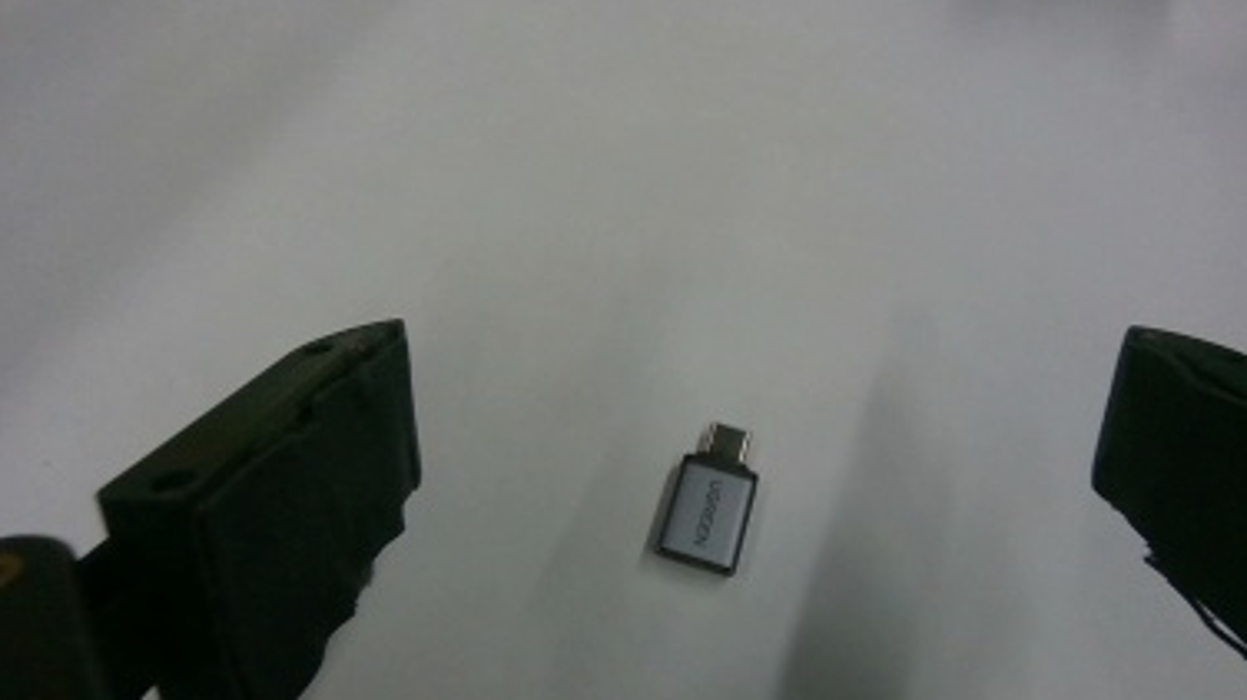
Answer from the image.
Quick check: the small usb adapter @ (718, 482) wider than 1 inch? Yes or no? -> No
